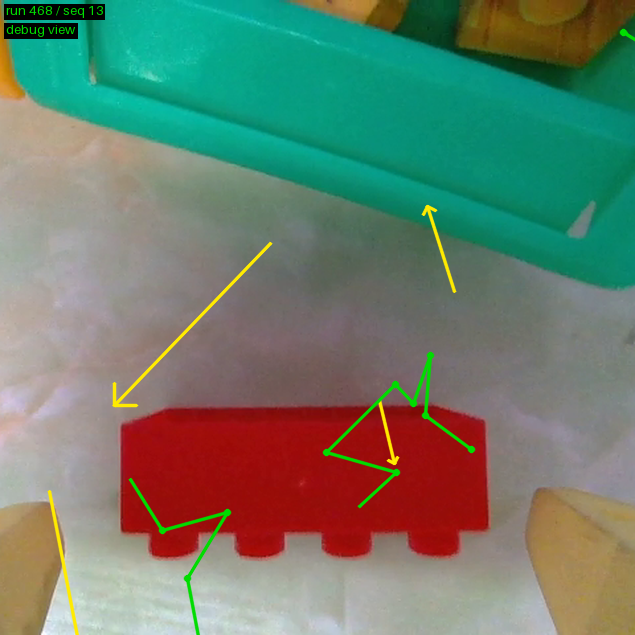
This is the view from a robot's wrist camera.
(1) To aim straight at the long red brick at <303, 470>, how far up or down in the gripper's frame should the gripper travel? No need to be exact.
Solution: 1cm up.
